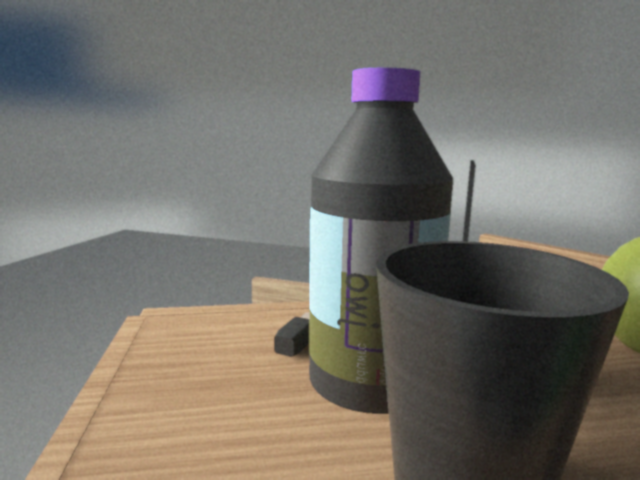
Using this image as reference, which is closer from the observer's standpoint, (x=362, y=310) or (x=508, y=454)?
(x=508, y=454)

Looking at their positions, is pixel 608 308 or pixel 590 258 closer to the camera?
pixel 608 308

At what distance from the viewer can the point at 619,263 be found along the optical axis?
25.3 cm

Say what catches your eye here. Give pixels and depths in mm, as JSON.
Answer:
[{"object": "plug", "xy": [293, 336], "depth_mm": 252}]

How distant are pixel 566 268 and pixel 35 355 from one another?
3230 mm

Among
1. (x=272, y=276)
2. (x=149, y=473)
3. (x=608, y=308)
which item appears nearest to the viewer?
(x=608, y=308)

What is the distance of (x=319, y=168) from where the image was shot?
202mm

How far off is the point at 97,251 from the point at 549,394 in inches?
214.92

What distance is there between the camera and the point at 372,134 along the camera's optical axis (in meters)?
0.188

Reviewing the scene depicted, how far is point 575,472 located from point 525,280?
0.079 meters

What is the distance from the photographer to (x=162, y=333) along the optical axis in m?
0.281

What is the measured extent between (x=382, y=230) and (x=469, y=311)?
0.078 m

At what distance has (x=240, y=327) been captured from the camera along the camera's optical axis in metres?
0.291

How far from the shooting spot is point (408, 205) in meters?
0.182

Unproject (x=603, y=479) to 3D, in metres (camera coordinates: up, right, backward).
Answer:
(-0.091, 0.108, -0.169)

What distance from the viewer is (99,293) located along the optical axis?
3.732 metres

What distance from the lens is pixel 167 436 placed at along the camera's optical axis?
0.188 metres

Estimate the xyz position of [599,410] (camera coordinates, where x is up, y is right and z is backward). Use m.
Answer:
(-0.081, 0.132, -0.211)
